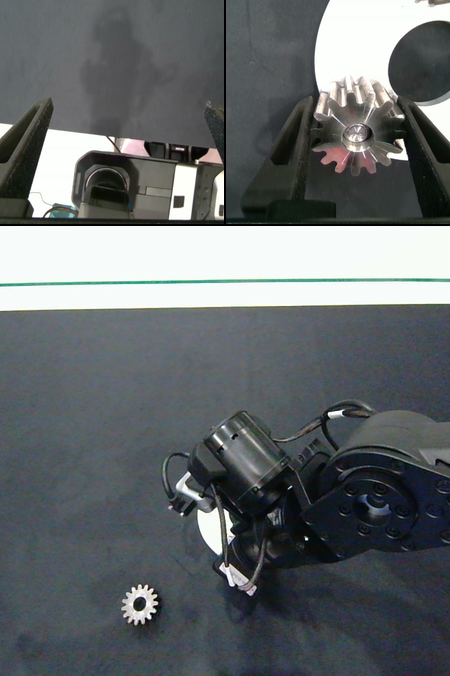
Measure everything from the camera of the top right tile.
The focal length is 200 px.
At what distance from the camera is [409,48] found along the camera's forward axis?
0.121m

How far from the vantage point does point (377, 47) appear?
116 mm

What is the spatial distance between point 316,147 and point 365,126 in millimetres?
28

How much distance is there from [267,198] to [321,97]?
6.1cm

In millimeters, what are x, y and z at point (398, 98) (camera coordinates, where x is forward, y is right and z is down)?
(118, 35, -8)

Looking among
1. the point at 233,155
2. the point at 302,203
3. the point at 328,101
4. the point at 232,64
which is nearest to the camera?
the point at 302,203

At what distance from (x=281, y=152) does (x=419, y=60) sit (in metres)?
0.096

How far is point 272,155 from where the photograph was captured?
0.081 m

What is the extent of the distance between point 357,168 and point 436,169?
47 mm

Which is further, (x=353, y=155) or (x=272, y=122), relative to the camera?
(x=272, y=122)

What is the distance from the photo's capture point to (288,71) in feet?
0.425

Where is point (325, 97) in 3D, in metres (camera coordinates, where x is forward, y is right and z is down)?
(0.110, -0.007, -0.008)

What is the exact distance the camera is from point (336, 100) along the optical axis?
99 mm

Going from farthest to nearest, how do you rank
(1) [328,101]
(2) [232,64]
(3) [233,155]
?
(3) [233,155]
(2) [232,64]
(1) [328,101]

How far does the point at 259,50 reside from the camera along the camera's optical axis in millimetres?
124

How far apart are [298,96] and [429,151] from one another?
8.8cm

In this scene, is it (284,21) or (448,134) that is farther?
(448,134)

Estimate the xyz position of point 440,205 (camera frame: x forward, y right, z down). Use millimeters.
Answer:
(68, 35, 31)

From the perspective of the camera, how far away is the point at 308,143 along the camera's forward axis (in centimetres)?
10.2

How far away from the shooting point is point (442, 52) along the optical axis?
0.398 ft

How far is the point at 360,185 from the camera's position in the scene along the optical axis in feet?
0.559

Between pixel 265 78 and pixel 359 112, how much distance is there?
70 millimetres
